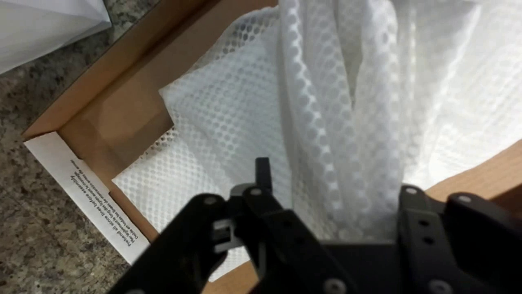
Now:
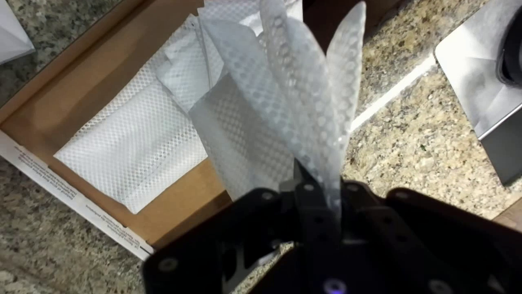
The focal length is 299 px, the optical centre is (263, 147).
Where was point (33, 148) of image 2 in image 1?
[94, 165]
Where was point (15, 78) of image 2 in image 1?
[85, 66]
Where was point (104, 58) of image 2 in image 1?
[200, 41]
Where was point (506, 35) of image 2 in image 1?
out of view
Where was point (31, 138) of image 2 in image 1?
[93, 150]
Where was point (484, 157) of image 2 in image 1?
out of view
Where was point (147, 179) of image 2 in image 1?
hidden
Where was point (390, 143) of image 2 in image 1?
out of view
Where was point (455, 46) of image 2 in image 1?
out of view
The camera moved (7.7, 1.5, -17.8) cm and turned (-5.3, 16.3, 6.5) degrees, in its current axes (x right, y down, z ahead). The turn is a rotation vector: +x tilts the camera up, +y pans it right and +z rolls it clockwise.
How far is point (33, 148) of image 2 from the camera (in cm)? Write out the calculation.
In image 1: (94, 165)
Lens distortion: small
Without the rotation = (94, 165) rotated by (5.3, -16.3, -6.5) degrees = (-40, 167)
Disparity in x = -40 - 33 = -73 px
Pixels from centre = -40 - 263 = -303 px
Depth = (focal length * move right - pixels from centre * move ahead) / disparity = (299 * 7.7 - (-303) * (-17.8)) / (-73) = (2302.3 - 5393.4) / (-73) = -3091.1 / (-73) = 42.3 cm
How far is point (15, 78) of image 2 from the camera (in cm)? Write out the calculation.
In image 1: (85, 66)
Lens distortion: small
Without the rotation = (85, 66) rotated by (5.3, -16.3, -6.5) degrees = (-81, 42)
Disparity in x = -81 - 15 = -96 px
Pixels from centre = -81 - 263 = -344 px
Depth = (focal length * move right - pixels from centre * move ahead) / disparity = (299 * 7.7 - (-344) * (-17.8)) / (-96) = (2302.3 - 6123.2) / (-96) = -3820.9 / (-96) = 39.8 cm
